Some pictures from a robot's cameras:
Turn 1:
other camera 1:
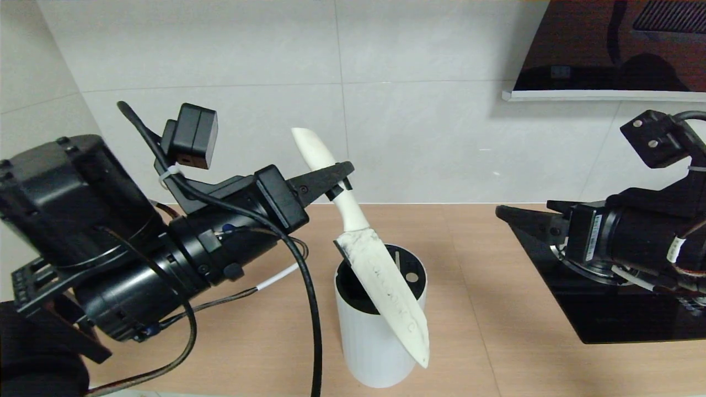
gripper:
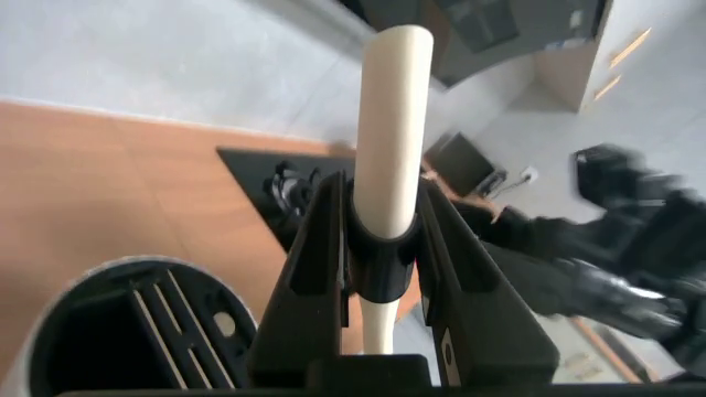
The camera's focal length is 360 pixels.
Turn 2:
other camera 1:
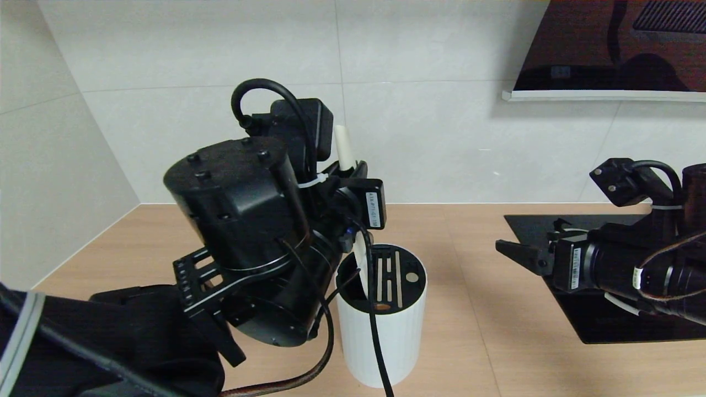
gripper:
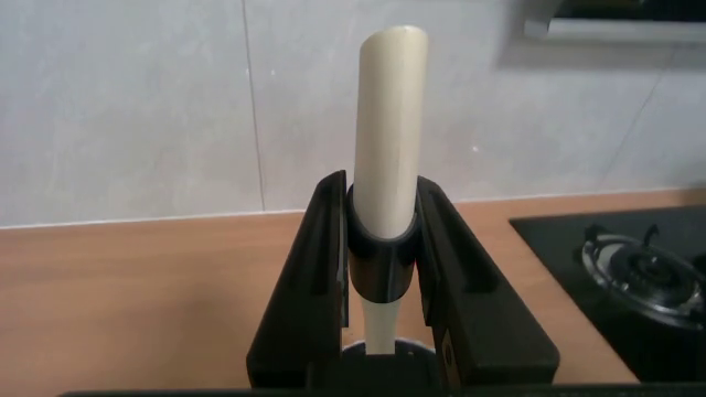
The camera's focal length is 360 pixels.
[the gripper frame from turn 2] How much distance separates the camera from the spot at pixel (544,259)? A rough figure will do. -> Roughly 68 cm.
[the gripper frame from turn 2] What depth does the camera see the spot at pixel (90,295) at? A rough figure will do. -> Roughly 52 cm.
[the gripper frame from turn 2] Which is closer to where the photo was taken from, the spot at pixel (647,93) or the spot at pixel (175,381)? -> The spot at pixel (175,381).
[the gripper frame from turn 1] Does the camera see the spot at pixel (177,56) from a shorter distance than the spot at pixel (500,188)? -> Yep.
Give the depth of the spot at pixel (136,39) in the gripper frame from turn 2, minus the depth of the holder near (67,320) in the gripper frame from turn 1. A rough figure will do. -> 33 cm.
